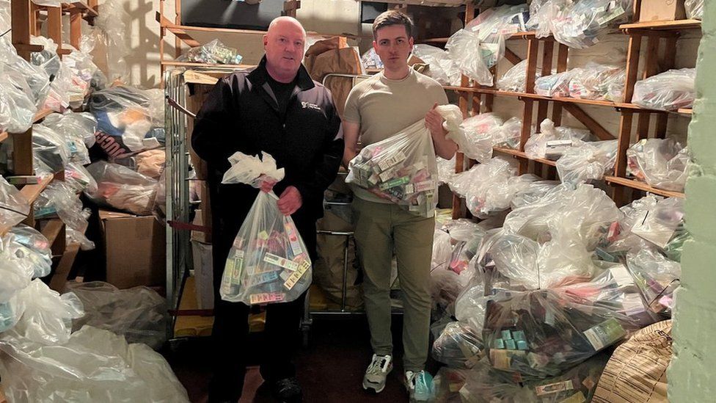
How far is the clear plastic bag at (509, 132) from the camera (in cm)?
357.2
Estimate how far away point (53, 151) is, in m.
2.957
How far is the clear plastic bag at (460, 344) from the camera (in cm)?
256.4
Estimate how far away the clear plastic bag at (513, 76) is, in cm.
351.6
